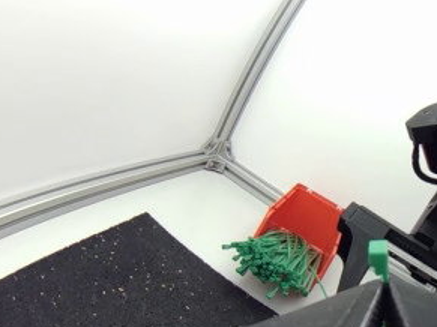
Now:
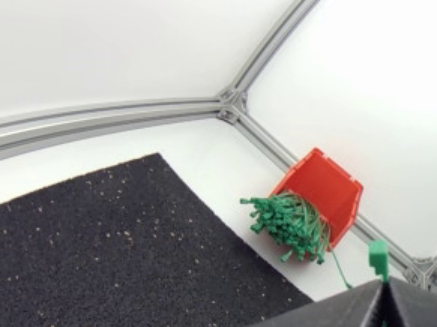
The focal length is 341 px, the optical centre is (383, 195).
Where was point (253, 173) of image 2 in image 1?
[242, 217]
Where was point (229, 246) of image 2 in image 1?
[218, 290]
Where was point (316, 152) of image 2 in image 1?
[299, 187]
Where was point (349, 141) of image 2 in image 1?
[333, 171]
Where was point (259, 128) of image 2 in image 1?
[246, 172]
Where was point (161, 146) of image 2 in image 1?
[149, 205]
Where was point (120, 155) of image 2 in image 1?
[111, 219]
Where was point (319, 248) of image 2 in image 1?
[304, 281]
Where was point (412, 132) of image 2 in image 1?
[392, 152]
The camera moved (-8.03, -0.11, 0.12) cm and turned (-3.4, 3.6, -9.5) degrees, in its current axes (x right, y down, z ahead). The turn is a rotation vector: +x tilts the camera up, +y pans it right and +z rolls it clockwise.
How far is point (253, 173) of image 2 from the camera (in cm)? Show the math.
In image 1: (242, 217)
Lens distortion: too large to triangulate
Estimated depth ≈ 71.8 cm
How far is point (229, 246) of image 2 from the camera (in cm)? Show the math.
In image 1: (218, 290)
Lens distortion: too large to triangulate
Estimated depth ≈ 47.0 cm
